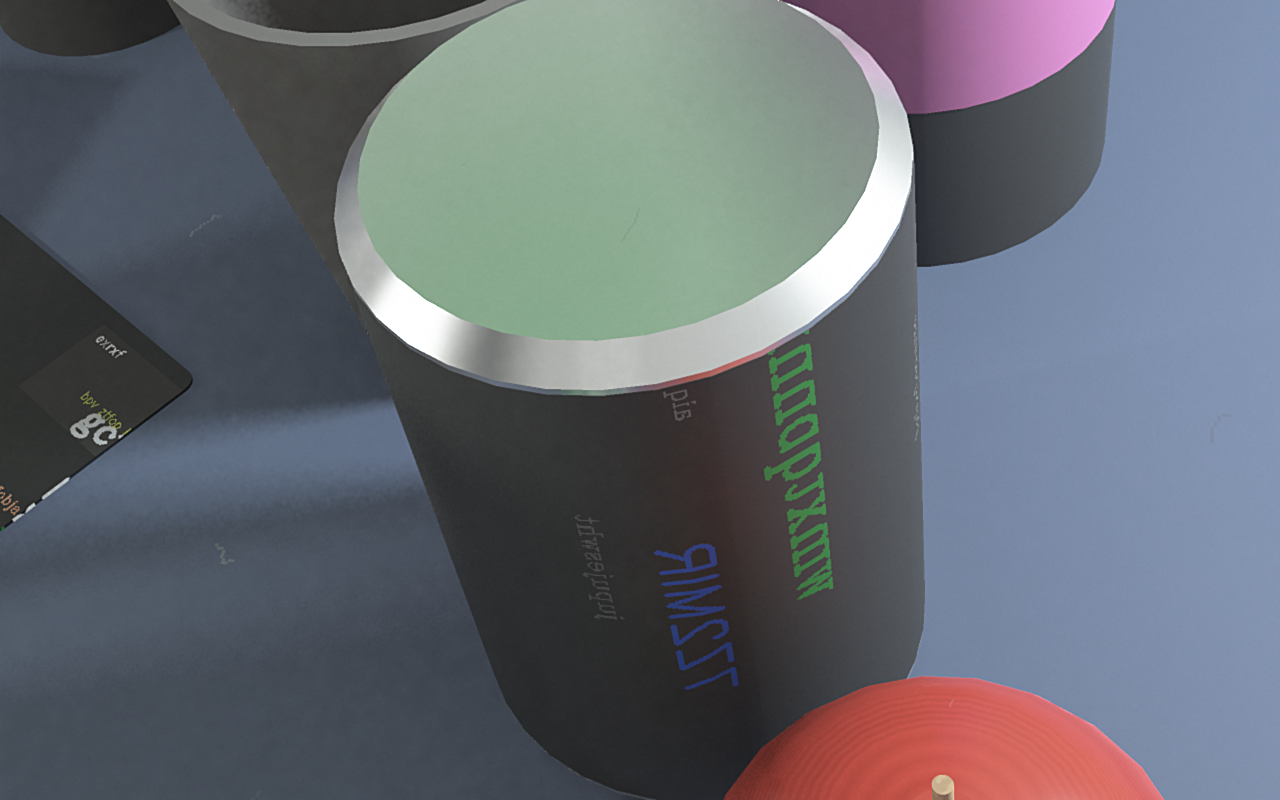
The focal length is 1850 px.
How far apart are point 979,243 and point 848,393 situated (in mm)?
137

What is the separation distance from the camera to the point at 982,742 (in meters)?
0.228

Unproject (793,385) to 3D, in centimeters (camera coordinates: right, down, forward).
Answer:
(1.8, -0.2, 22.0)

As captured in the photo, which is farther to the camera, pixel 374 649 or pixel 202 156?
pixel 202 156

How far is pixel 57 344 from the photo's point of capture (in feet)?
1.239

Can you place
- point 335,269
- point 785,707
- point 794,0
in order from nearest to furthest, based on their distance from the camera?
point 785,707, point 794,0, point 335,269

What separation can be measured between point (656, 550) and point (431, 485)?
3.6cm

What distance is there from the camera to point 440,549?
333mm

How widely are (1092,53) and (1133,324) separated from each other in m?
0.051

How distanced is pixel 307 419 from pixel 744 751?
123mm

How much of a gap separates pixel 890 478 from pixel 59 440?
18.3cm

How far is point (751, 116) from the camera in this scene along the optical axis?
232mm

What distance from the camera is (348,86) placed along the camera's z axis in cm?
28.3

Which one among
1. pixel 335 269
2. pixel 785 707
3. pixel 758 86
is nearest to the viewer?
pixel 758 86

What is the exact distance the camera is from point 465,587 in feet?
0.907

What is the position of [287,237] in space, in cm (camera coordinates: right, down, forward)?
(-7.4, -3.4, 39.0)

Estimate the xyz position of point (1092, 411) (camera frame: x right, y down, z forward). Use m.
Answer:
(0.082, 0.002, 0.333)

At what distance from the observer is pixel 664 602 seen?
245mm

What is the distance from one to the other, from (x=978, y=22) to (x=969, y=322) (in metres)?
0.061

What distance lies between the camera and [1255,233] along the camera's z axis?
0.355 metres

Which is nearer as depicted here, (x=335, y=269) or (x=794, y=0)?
(x=794, y=0)

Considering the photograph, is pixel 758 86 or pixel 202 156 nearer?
pixel 758 86

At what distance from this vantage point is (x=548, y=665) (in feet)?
0.880
